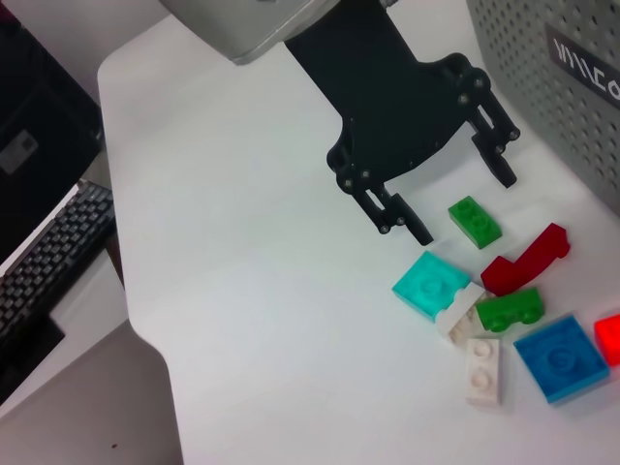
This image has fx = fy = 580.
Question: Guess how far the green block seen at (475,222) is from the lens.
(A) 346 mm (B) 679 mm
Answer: A

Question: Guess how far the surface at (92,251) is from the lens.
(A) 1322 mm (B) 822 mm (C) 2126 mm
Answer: B

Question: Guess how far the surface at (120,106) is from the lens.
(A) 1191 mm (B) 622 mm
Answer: B

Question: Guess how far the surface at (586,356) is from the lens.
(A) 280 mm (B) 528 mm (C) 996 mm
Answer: A

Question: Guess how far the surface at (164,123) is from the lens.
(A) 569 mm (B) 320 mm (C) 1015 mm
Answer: A

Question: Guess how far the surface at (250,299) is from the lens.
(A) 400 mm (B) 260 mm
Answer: A

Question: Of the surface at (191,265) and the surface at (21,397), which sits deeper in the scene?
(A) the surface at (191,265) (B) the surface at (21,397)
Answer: B

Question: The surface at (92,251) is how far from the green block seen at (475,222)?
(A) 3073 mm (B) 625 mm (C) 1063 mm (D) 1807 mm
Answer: B

